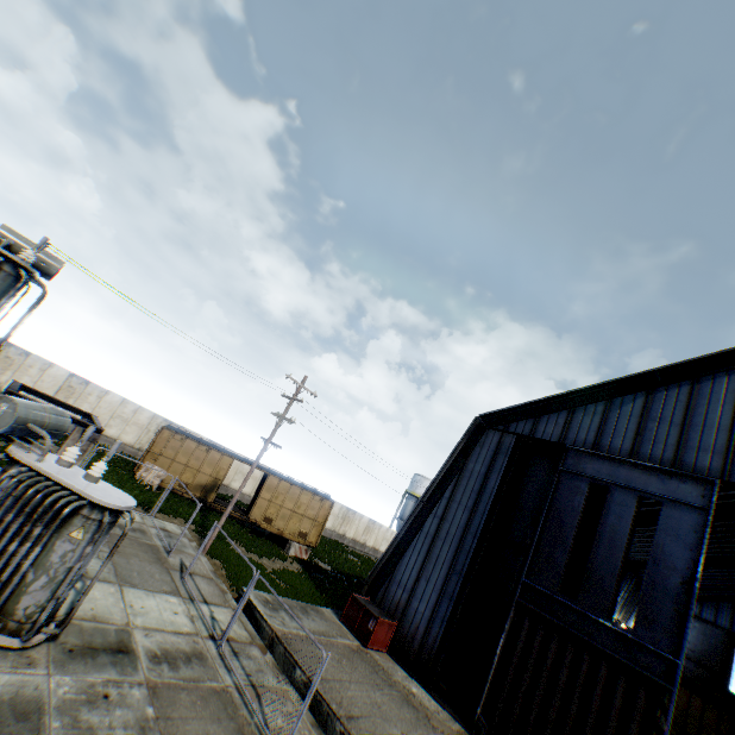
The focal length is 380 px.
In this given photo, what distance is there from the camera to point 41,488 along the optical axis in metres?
7.87

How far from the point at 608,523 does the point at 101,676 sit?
49.3 ft

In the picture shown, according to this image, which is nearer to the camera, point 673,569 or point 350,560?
point 673,569

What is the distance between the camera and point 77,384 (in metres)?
26.1

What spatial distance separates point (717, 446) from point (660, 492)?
240cm

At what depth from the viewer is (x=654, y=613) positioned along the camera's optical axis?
37.8ft

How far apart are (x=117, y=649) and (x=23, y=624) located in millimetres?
2184

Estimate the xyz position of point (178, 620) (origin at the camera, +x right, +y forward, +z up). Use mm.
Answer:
(-5504, 11054, -7378)

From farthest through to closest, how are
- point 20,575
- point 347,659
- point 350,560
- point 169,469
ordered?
1. point 350,560
2. point 169,469
3. point 347,659
4. point 20,575

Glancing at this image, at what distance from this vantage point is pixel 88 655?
8.01m

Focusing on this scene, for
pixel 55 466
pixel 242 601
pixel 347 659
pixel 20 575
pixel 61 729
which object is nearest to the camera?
pixel 61 729

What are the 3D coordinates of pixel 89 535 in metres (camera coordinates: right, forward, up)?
(-5.80, 7.89, -3.52)

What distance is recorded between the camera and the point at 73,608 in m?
8.30

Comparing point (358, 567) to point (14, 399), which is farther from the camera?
point (358, 567)

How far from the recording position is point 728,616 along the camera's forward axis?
41928 millimetres

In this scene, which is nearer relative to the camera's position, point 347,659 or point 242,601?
point 242,601

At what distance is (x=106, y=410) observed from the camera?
2735 cm

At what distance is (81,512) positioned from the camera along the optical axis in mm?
7829

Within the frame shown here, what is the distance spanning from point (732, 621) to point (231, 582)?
54950 mm

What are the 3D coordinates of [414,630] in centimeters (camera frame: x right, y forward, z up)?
(193, 1577, -1090)

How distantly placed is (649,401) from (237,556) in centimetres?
1991

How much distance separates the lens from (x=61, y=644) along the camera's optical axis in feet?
26.0

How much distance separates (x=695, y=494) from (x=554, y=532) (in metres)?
4.56
